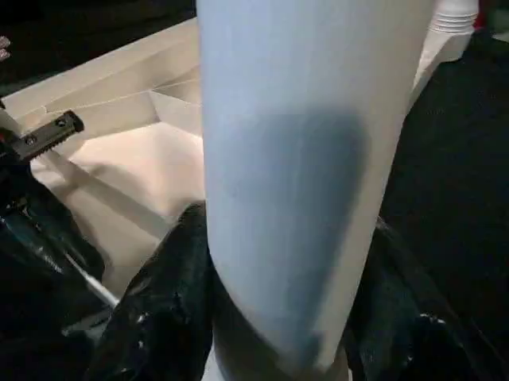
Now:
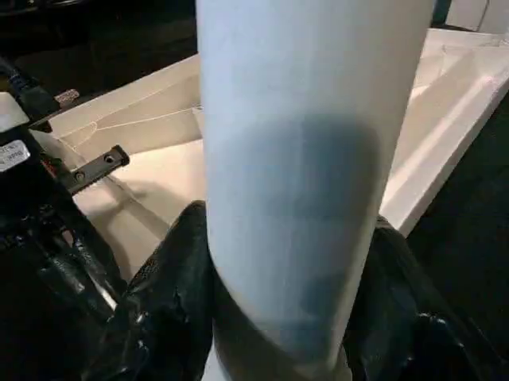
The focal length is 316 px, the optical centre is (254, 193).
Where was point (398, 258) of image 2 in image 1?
on the gripper
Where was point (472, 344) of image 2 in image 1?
on the gripper
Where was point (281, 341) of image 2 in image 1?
moved
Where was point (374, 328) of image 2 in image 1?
on the gripper
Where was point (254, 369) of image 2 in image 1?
on the gripper
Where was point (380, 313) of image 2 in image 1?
on the gripper
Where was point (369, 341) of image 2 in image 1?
on the gripper
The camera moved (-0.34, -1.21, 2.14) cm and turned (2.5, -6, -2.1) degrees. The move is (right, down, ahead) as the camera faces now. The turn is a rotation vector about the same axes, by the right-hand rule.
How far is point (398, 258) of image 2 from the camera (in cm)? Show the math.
Match in image 1: it moves with the camera, so can't triangulate
Depth by eye: about 6.8 cm
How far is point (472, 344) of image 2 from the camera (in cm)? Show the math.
Match in image 1: it moves with the camera, so can't triangulate
Depth by eye: about 5.2 cm
